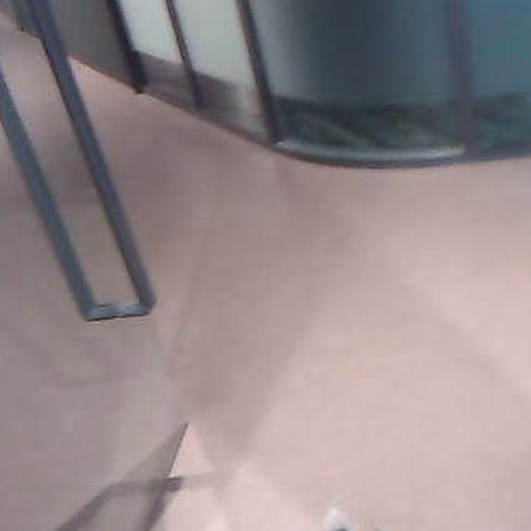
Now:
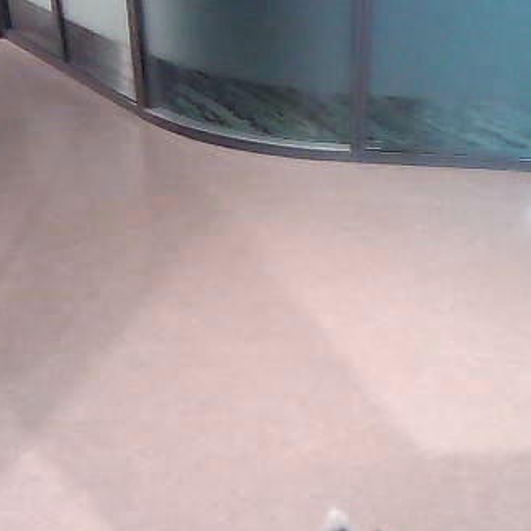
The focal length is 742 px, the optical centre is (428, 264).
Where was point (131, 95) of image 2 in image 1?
[261, 130]
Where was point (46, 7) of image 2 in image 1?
[176, 61]
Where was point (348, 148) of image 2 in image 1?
[462, 149]
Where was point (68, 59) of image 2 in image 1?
[201, 106]
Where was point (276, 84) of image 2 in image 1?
[387, 101]
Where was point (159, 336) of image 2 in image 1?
[327, 353]
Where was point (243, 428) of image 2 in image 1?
[411, 428]
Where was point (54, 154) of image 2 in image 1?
[208, 198]
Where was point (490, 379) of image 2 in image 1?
out of view
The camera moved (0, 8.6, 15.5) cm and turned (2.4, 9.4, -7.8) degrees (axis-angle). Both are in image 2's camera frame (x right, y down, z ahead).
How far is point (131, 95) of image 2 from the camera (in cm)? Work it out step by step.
In image 1: (261, 130)
Lens distortion: small
With the camera's turn undone = (261, 130) rotated by (-2.4, -9.4, 7.8) degrees = (148, 125)
Shift in y = 125 − 95 = 30 px
Pixels from centre = 125 − 264 = -139 px
Depth = (focal length × move down − pixels from centre × move ahead) / shift = (742 × 8.6 − (-139) × 15.5) / 30 = (6381.2 − (-2154.5)) / 30 = 8535.7 / 30 = 284.5 cm
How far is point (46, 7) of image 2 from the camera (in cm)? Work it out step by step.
In image 1: (176, 61)
Lens distortion: small
With the camera's turn undone = (176, 61) rotated by (-2.4, -9.4, 7.8) degrees = (66, 39)
Shift in y = 39 − 7 = 32 px
Pixels from centre = 39 − 264 = -225 px
Depth = (focal length × move down − pixels from centre × move ahead) / shift = (742 × 8.6 − (-225) × 15.5) / 32 = (6381.2 − (-3487.5)) / 32 = 9868.7 / 32 = 308.4 cm
